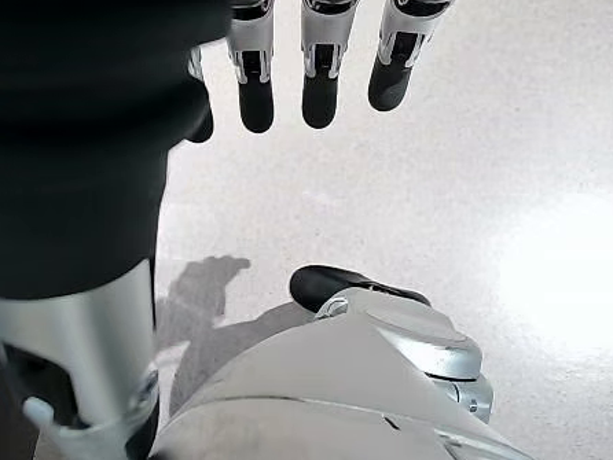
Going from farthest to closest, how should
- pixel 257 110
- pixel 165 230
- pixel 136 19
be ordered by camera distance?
1. pixel 165 230
2. pixel 257 110
3. pixel 136 19

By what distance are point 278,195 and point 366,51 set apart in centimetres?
27.5

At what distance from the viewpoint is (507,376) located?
545 millimetres

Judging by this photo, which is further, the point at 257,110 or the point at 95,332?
the point at 257,110

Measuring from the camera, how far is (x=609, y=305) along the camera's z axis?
20.87 inches

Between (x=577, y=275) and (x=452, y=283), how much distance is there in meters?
0.149

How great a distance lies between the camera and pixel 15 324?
61 mm

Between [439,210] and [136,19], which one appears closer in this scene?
[136,19]

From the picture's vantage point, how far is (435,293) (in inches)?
23.22

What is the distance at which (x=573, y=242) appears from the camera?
21.79 inches

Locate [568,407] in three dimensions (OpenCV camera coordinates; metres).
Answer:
(0.312, 0.212, 0.522)

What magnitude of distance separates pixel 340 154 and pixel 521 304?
0.329m

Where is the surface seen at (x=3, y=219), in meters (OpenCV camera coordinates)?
(-0.037, -0.001, 0.050)

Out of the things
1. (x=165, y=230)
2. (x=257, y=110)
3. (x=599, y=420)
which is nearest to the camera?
(x=257, y=110)

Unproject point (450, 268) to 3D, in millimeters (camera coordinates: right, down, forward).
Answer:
(197, 53, 590)

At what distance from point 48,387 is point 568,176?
64.1 cm

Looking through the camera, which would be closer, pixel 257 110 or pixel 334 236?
pixel 257 110

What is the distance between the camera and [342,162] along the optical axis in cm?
66.3

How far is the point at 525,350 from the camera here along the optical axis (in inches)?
21.45

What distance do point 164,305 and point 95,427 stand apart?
26.55 inches

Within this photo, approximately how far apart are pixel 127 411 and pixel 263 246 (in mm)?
603

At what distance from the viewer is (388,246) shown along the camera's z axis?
2.038 feet

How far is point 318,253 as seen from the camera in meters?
0.651
